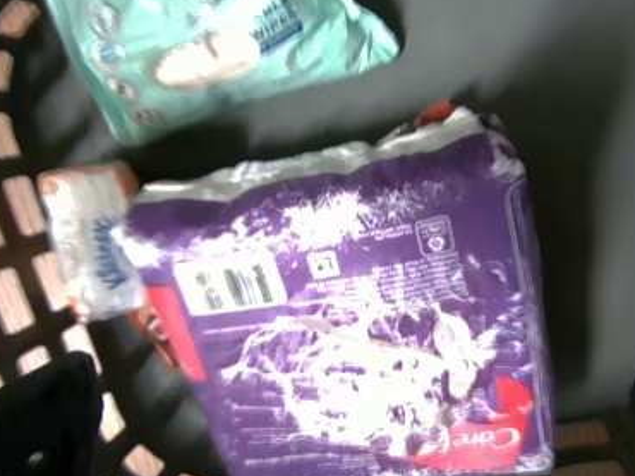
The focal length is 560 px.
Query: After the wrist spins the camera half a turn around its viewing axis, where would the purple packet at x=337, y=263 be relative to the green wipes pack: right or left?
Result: Left.
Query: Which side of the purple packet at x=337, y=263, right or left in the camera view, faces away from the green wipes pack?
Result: Right.
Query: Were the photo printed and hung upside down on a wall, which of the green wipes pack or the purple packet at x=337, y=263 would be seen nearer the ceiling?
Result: The purple packet.
